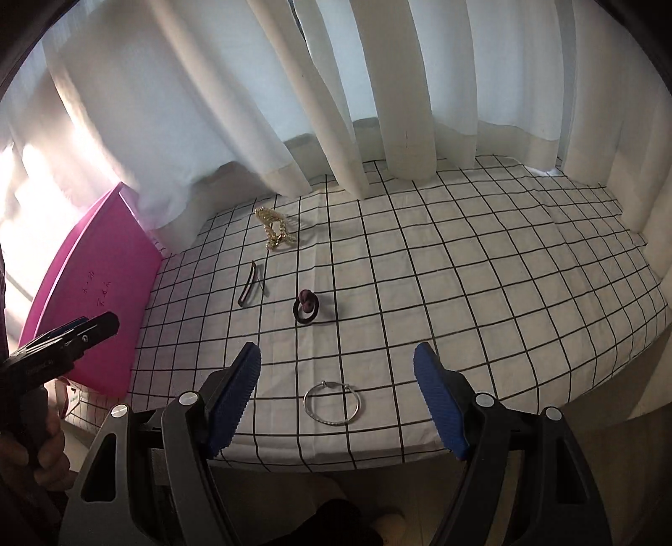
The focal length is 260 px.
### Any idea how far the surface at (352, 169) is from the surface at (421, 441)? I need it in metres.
0.34 m

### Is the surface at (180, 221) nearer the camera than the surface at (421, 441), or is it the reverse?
The surface at (421, 441)

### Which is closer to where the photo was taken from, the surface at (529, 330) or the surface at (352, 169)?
The surface at (529, 330)

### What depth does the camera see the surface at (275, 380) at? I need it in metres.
0.25 m

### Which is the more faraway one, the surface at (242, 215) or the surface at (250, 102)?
The surface at (242, 215)

